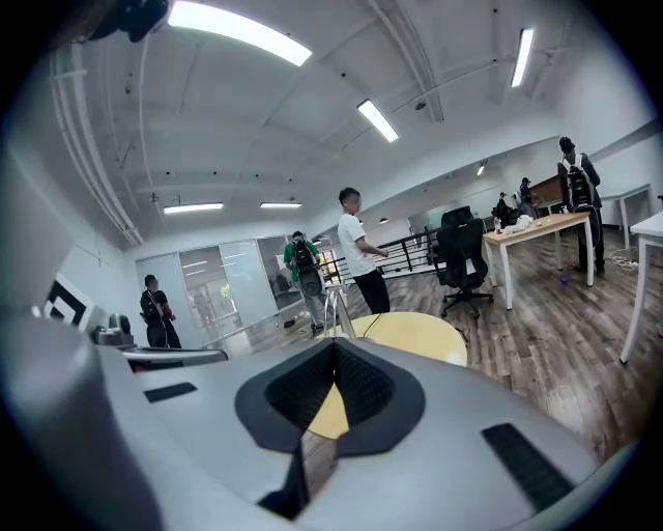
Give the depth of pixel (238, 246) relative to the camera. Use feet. 13.3 ft
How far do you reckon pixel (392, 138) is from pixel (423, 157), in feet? 4.1 ft
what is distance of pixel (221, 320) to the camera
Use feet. 10.8 ft
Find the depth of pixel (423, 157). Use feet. 9.7 ft
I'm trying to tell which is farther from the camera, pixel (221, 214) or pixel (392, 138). Pixel (221, 214)
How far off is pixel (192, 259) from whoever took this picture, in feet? 10.3 ft
